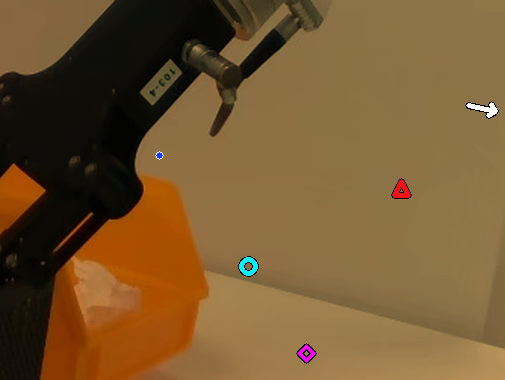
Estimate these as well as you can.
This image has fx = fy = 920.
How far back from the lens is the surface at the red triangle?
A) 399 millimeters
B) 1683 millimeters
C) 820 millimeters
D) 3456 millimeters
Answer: C)
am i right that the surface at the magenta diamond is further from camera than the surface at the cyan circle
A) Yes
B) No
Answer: B)
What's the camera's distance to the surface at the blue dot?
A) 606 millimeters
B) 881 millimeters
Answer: B)
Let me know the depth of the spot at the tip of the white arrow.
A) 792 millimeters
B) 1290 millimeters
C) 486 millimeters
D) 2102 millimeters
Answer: A)
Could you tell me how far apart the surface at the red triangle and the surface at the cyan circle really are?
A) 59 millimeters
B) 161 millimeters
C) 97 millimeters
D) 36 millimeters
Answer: B)
